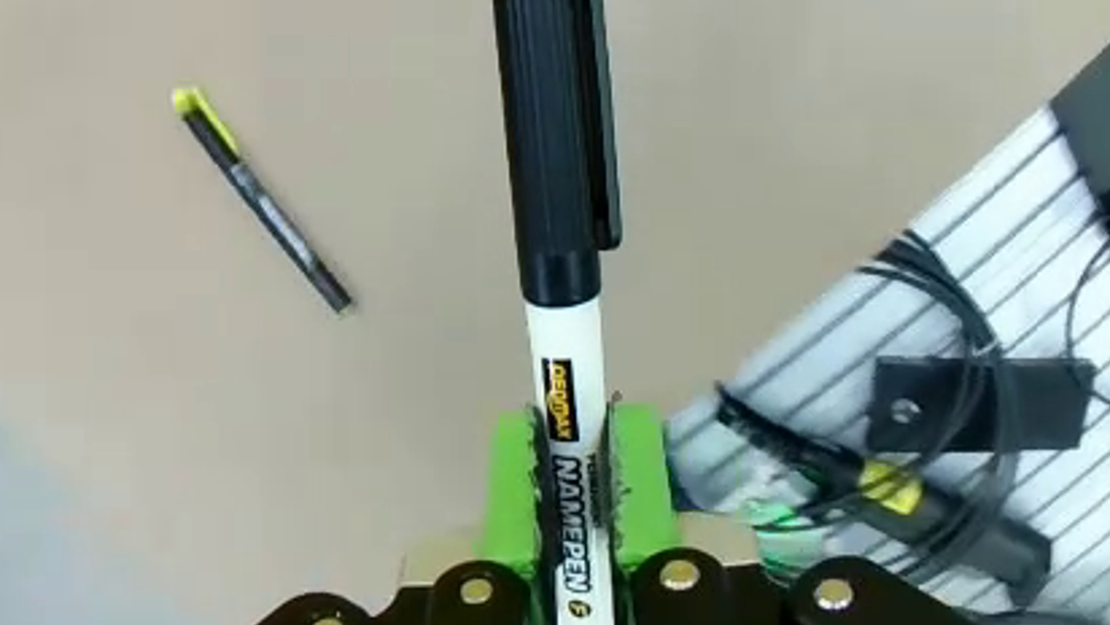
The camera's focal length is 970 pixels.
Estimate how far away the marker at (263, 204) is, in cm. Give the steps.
Real size: about 13.2 cm
Endpoints: (180, 90), (340, 310)
Size in the image = sqrt((340 - 180)^2 + (310 - 90)^2) = 272 px
Distance from the camera = focal length * real size / size in the image = 970 * 13.2 / 272 = 47.1 cm
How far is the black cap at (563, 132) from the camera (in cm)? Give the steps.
Real size: about 1.4 cm
Endpoints: (507, 137), (609, 129)
Size in the image = sqrt((609 - 507)^2 + (137 - 129)^2) = 102 px
Distance from the camera = focal length * real size / size in the image = 970 * 1.4 / 102 = 13.3 cm
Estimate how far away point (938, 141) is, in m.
0.40
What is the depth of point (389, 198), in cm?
45.1
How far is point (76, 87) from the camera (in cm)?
46.9
